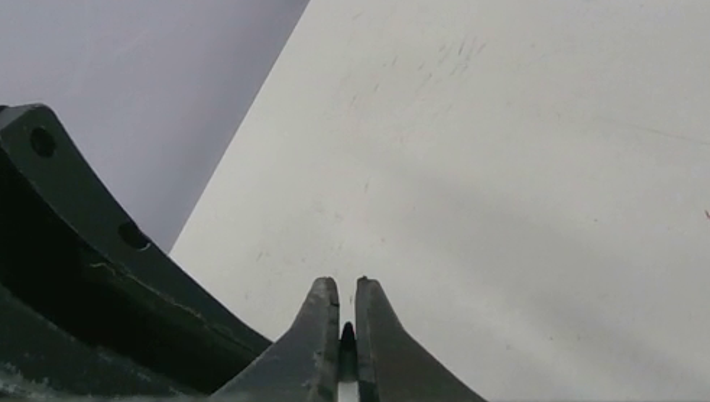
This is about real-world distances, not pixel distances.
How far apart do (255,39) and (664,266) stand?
57.6 cm

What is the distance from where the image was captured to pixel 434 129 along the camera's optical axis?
46.3 centimetres

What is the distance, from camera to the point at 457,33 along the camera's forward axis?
0.488 metres

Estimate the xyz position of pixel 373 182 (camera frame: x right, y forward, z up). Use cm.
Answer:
(1.5, 48.5, 1.4)

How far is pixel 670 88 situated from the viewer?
1.119 ft

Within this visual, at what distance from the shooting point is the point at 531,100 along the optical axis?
1.340ft

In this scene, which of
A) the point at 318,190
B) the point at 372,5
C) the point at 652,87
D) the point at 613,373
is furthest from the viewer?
the point at 372,5

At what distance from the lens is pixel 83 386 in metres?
0.134

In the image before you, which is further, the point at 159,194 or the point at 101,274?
the point at 159,194

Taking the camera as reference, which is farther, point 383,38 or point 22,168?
point 383,38

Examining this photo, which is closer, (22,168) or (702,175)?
(22,168)

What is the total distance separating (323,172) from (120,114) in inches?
11.24

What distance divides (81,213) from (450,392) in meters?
0.112

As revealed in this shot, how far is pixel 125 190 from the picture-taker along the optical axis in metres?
0.719

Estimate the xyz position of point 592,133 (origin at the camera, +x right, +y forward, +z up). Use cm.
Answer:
(13.9, 36.5, 3.9)

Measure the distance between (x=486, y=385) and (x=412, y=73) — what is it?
262 mm

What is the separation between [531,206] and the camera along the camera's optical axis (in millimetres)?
374

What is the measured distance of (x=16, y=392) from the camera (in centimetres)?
12.4

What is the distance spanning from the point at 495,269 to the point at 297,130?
0.936 ft

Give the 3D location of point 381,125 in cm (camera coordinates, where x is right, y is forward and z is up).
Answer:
(2.1, 51.0, 6.1)

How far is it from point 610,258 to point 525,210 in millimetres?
64

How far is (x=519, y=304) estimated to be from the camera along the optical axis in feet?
1.157

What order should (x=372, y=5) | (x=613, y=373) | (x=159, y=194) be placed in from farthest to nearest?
(x=159, y=194) > (x=372, y=5) > (x=613, y=373)
